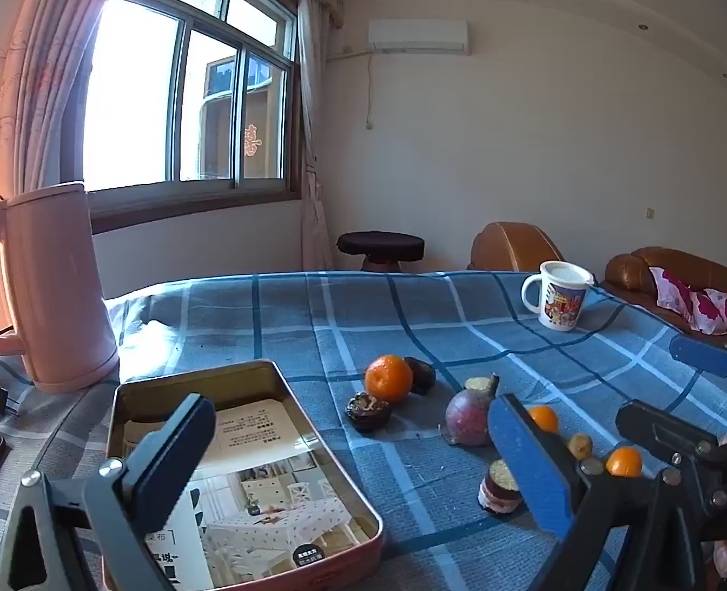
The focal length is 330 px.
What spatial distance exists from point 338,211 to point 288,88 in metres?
1.09

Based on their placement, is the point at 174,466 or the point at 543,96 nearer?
the point at 174,466

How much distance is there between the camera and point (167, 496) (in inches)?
2.56

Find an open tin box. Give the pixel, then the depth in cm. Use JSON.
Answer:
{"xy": [133, 408], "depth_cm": 23.2}

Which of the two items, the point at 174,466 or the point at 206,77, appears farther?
the point at 206,77

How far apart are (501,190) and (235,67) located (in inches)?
80.42

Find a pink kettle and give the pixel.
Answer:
(54,289)

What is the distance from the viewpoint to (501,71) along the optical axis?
1986 mm

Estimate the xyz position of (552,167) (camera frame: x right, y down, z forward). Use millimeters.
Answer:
(1467, -990, 2120)

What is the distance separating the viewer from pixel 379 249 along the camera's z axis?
84.17 inches

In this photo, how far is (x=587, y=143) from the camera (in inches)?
77.53

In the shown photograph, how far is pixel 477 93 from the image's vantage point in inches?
82.81

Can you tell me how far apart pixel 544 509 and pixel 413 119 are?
8.797ft

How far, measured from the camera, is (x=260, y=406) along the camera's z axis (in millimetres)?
286

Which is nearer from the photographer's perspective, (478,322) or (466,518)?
(466,518)

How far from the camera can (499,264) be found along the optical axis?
1522 mm

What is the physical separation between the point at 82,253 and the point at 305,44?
2.32 metres

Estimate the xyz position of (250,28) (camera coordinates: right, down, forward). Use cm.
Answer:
(-73.0, -179.4, 157.7)

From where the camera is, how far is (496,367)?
379 mm
